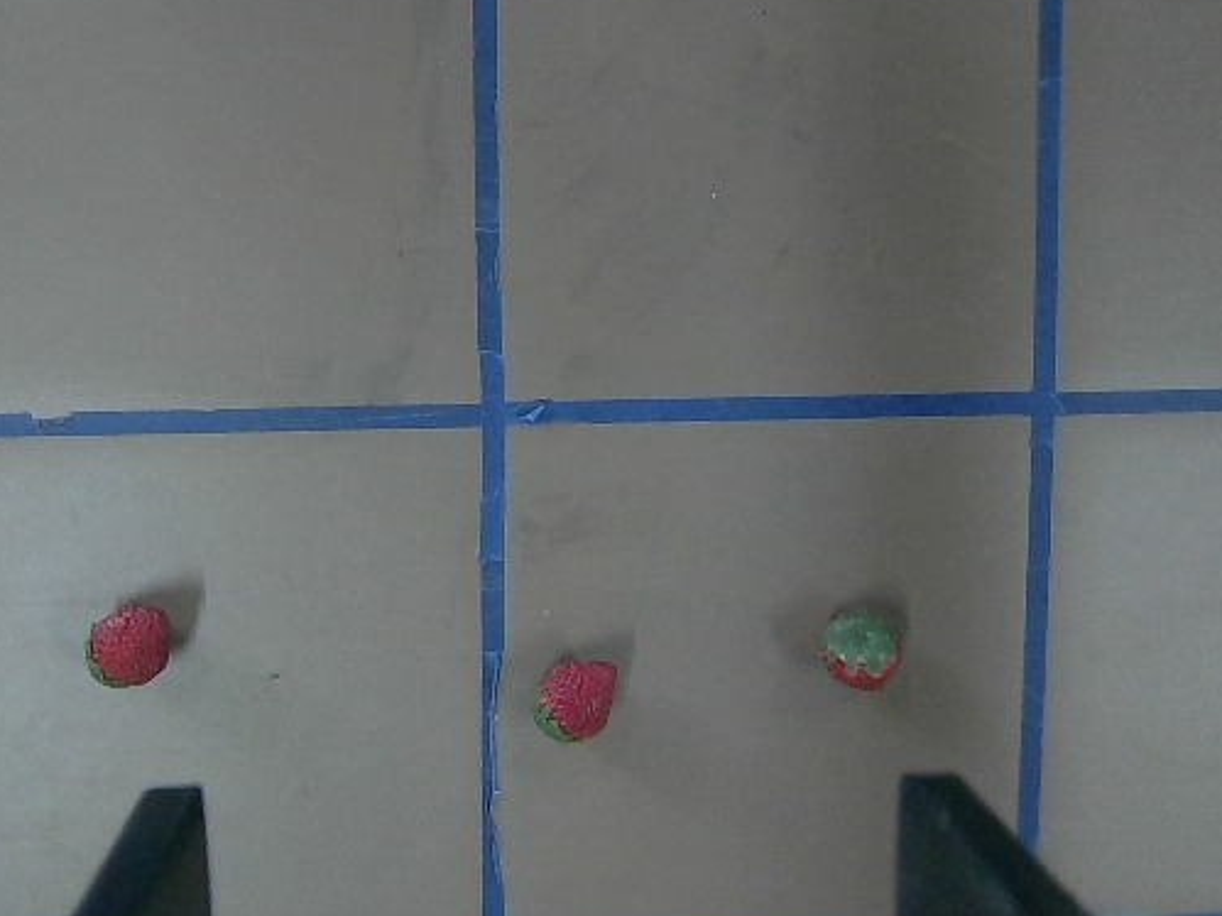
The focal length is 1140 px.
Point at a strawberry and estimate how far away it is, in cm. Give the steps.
Position in the image: (131, 640)
Endpoints: (86, 645), (170, 645)
Size in the image = 170 - 86 = 84 px
Real size ≈ 3.2 cm
Distance = focal length · real size / size in the image = 1140 · 3.2 / 84 = 43.4 cm
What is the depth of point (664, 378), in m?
0.477
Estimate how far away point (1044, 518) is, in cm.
49.0
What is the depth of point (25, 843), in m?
0.482
